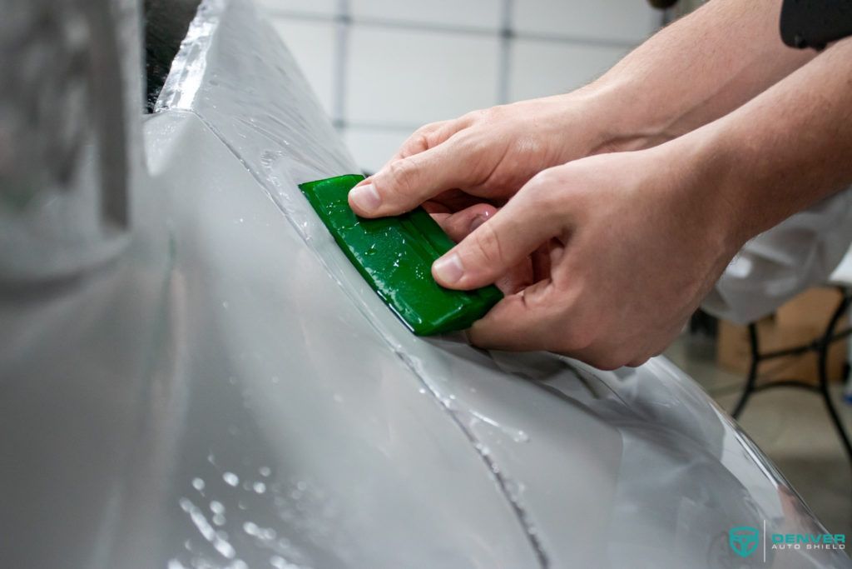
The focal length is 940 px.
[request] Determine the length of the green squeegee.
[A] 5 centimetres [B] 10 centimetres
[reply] [B] 10 centimetres
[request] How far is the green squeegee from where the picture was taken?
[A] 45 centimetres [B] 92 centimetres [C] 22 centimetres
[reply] [A] 45 centimetres
